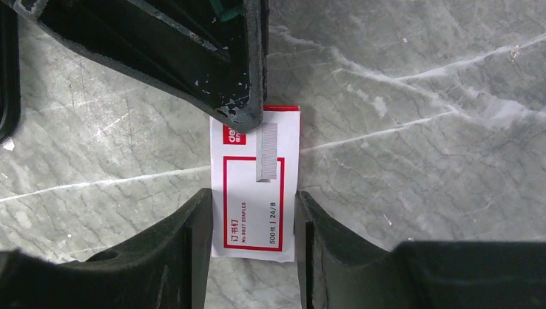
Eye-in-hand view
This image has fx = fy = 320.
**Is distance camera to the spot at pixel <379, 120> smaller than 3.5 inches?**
No.

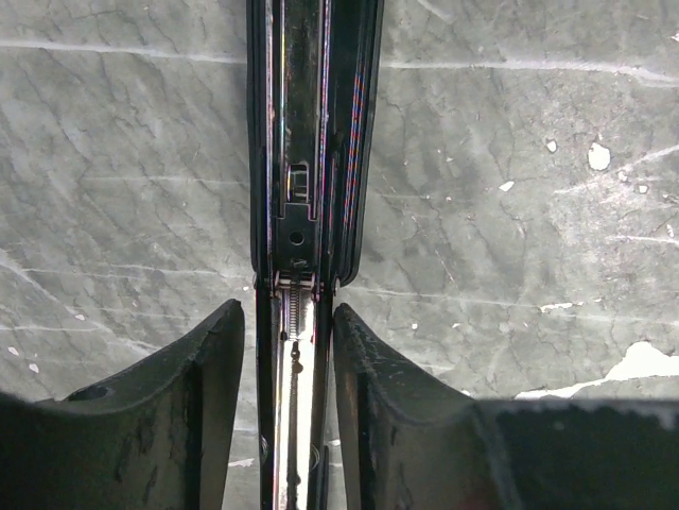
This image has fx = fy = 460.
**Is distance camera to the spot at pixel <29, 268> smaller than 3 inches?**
No.

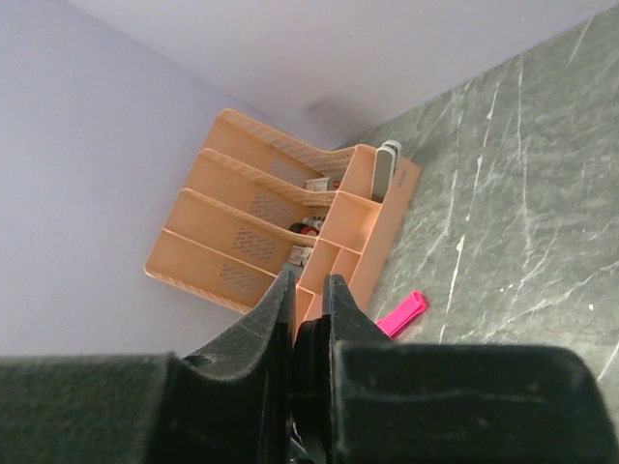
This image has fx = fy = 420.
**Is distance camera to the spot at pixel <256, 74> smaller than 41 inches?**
Yes.

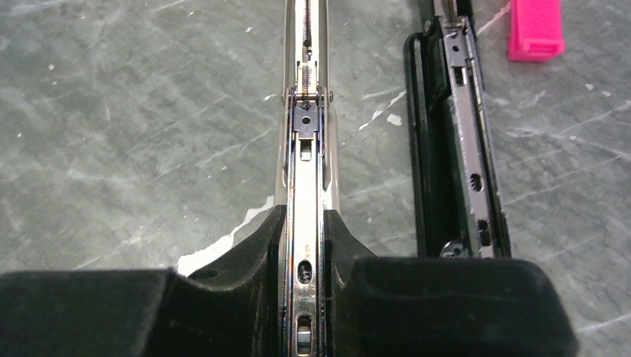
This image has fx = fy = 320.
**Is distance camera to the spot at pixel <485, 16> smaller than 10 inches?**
Yes.

